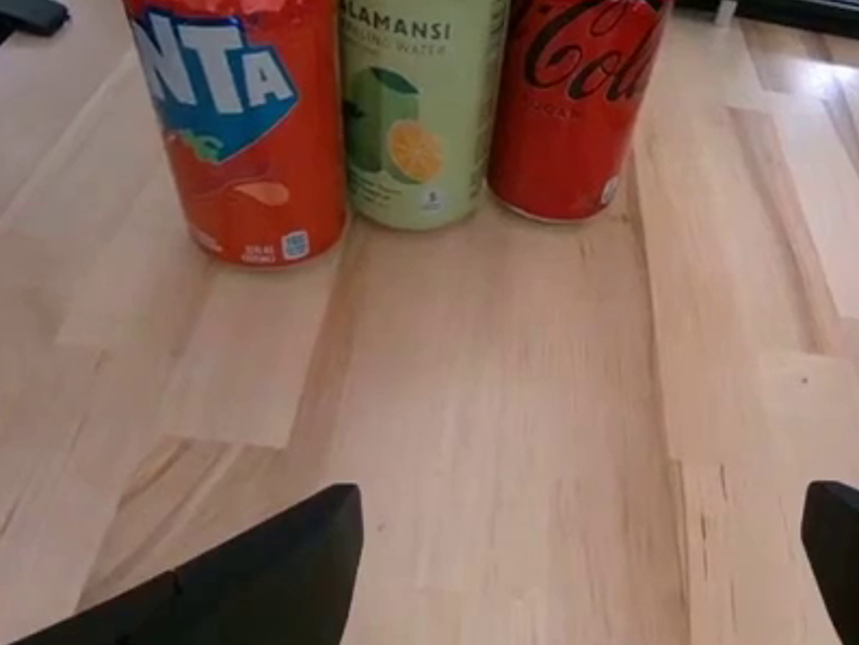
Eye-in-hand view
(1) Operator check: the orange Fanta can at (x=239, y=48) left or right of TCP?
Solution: Left, that's it.
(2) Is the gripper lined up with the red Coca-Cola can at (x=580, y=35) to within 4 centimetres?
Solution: nope
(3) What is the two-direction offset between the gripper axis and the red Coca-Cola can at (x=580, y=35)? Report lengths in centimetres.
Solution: The sideways and vertical offset from the gripper's axis to the red Coca-Cola can at (x=580, y=35) is 1.0 centimetres right and 8.8 centimetres up.
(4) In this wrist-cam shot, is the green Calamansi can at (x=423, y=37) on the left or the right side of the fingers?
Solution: Looks like left.
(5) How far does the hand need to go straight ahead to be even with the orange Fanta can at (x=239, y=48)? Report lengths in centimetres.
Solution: Still 14.1 centimetres.
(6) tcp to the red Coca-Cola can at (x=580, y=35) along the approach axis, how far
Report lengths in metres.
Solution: 0.198 metres forward.
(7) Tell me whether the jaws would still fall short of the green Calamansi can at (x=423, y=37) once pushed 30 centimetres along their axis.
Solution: nope
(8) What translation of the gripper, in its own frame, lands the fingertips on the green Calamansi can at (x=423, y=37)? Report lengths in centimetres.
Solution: It's 4.7 centimetres left, 8.5 centimetres up and 17.8 centimetres forward in the gripper's frame.
